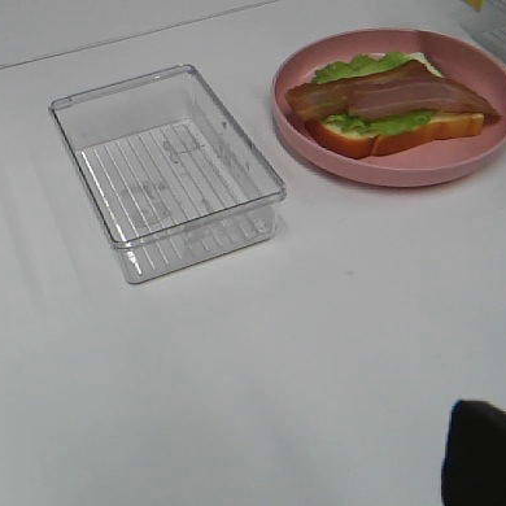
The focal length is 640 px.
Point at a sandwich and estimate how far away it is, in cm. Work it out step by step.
Location: (366, 107)
Edges: (301, 120), (462, 85)
Size in the image = sqrt((462 - 301)^2 + (120 - 85)^2) = 165 px
Physical size: about 14.2 cm
Depth = focal length * physical size / size in the image = 640 * 14.2 / 165 = 55.1 cm
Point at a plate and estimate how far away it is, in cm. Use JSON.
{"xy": [441, 161], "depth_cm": 53.7}
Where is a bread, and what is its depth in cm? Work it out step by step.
Location: (357, 145)
Edges: (315, 141), (479, 131)
Size in the image = sqrt((479 - 315)^2 + (141 - 131)^2) = 164 px
Physical size: about 13.9 cm
Depth = focal length * physical size / size in the image = 640 * 13.9 / 164 = 54.2 cm
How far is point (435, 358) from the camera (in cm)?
41.6
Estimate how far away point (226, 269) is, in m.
0.478
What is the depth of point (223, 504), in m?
0.362
